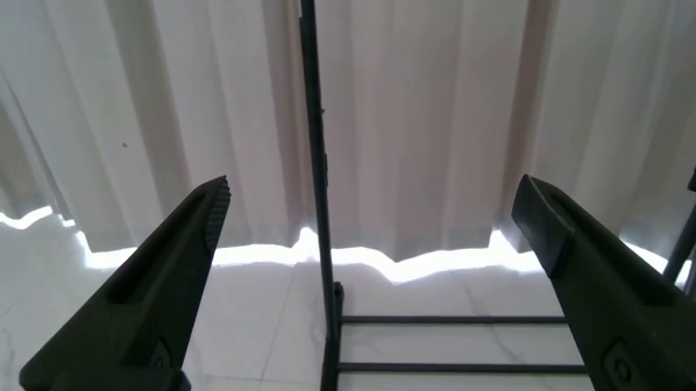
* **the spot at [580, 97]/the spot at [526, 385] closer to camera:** The spot at [526, 385].
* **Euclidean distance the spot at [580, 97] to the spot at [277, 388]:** 103.0 centimetres.
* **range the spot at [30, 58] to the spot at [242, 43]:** 56.2 centimetres.
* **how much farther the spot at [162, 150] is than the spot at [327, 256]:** 32.9 centimetres.
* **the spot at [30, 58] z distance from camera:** 97.5 centimetres.
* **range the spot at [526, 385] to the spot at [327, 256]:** 53.4 centimetres.
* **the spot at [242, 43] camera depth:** 97.2 centimetres.
